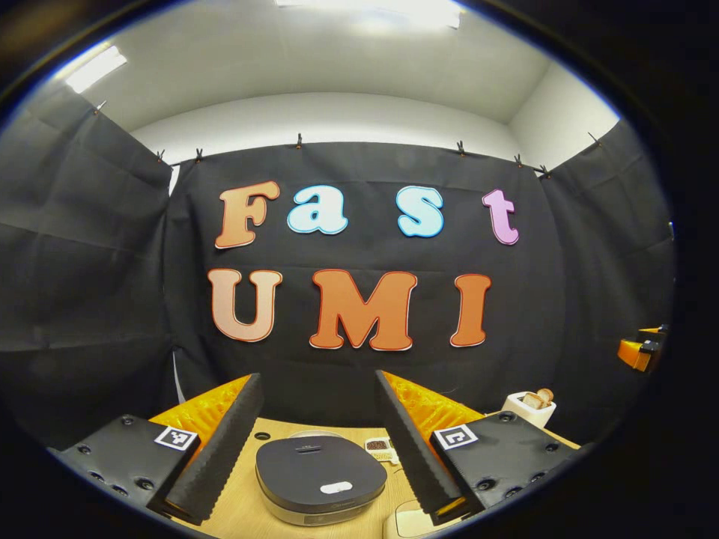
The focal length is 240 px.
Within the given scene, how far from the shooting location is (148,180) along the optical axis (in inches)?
28.07

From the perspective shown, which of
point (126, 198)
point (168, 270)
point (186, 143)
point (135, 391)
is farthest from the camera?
point (186, 143)

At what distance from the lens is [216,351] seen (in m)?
0.814

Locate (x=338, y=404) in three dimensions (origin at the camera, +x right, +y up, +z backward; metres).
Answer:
(-0.054, -0.574, -0.764)

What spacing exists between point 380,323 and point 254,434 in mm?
650

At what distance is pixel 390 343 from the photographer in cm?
79.5

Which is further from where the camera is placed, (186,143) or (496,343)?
(186,143)

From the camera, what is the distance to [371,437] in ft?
2.136

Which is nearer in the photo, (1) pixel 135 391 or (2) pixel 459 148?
(1) pixel 135 391

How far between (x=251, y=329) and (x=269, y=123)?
1.183 meters

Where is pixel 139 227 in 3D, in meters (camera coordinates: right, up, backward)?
(-0.912, 0.217, -0.677)

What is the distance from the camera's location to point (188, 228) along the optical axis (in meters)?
0.882

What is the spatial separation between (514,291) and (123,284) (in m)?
1.553

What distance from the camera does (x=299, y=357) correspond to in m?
0.787

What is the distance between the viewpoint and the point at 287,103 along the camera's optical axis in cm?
103.5

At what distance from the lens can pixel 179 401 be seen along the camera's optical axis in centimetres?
74.1

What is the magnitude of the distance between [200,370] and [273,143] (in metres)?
1.317

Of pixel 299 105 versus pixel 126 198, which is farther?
pixel 299 105

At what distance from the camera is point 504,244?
0.876 m

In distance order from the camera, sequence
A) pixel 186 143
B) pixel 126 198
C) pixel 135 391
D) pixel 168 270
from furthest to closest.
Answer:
pixel 186 143 > pixel 168 270 > pixel 126 198 > pixel 135 391

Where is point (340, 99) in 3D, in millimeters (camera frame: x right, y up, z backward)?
(-50, 1129, -1070)

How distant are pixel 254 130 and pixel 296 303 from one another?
1057 mm

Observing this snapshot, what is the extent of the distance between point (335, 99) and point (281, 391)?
1705mm
